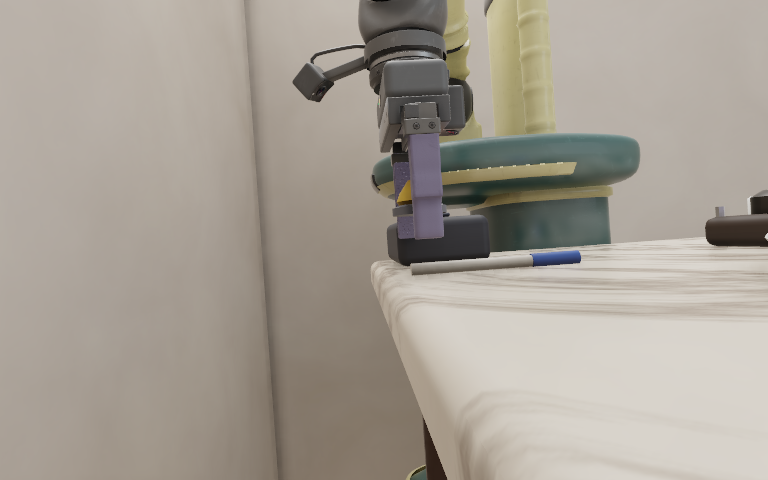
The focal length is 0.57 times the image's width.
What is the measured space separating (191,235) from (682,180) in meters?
1.327

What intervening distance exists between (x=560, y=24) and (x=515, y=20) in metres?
0.599

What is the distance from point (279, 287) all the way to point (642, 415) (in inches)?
47.28

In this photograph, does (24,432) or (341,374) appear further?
(341,374)

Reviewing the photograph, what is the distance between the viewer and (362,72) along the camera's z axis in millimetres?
1239

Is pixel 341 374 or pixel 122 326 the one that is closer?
pixel 122 326

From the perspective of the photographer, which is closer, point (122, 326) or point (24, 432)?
point (24, 432)

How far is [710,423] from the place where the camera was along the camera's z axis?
71 mm

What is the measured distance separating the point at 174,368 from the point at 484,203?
0.554 meters

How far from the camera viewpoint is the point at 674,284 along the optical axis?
21.8cm

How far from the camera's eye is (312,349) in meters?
1.231

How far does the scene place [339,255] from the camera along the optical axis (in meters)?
1.236

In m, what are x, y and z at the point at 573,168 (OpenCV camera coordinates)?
(0.275, -0.104, 0.648)

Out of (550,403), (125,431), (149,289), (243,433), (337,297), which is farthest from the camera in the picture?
(337,297)

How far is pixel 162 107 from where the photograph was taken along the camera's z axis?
626 mm

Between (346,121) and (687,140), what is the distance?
3.254 ft

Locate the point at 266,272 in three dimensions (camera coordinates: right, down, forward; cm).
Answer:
(-32.2, 8.9, 122.3)

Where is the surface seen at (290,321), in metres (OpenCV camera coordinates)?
(-0.257, 0.224, 1.227)

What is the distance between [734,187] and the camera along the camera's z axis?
1310 millimetres

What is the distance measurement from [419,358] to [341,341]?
3.659ft

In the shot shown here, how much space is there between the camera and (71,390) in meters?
0.390

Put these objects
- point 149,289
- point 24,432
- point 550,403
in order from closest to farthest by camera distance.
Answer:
1. point 550,403
2. point 24,432
3. point 149,289

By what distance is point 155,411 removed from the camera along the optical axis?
1.779ft
